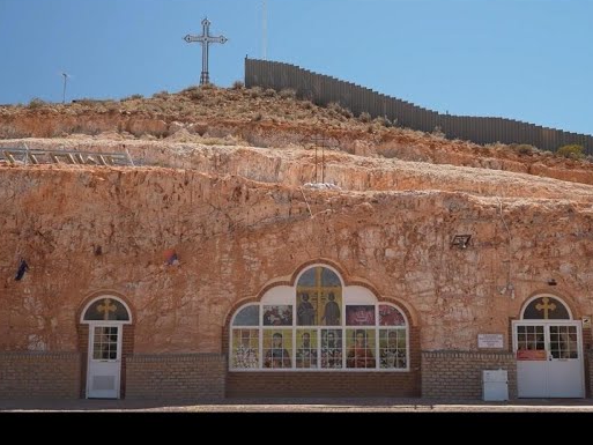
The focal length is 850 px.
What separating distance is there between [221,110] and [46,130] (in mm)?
8112

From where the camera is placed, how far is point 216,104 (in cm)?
4021

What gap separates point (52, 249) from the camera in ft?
66.7

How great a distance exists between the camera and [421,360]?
64.3 feet

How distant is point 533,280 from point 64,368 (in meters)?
11.1

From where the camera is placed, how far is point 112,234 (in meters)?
20.4

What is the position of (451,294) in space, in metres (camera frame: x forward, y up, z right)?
(19.68, -1.66, 3.60)

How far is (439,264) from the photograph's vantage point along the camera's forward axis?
19814 mm

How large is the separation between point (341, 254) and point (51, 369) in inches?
286

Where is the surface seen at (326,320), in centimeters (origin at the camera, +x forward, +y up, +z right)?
(2006, -232, 71)

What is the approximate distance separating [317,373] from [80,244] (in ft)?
21.0

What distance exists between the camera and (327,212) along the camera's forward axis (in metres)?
20.2

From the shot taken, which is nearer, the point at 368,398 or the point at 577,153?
the point at 368,398

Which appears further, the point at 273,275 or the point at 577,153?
the point at 577,153

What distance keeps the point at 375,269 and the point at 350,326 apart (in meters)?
1.45

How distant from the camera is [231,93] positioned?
139 ft

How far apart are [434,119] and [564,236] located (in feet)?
59.5

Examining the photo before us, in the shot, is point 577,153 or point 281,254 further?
point 577,153

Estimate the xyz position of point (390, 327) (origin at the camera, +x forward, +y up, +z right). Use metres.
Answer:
(19.93, -2.47, 2.20)

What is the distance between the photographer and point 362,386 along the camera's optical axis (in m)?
19.8

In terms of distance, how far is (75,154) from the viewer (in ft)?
82.1
